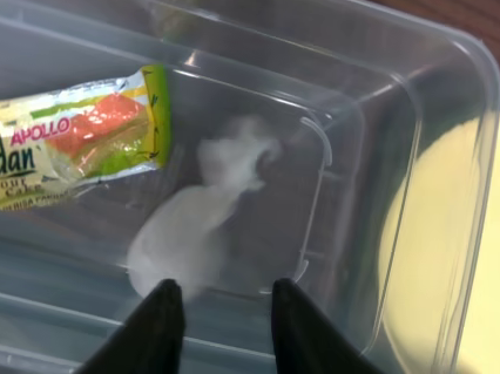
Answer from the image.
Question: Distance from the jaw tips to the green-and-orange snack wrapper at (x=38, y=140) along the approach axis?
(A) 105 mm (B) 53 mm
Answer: (A)

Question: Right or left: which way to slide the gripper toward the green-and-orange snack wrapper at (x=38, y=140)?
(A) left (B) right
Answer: (A)

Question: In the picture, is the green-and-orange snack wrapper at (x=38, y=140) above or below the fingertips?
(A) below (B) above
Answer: (B)

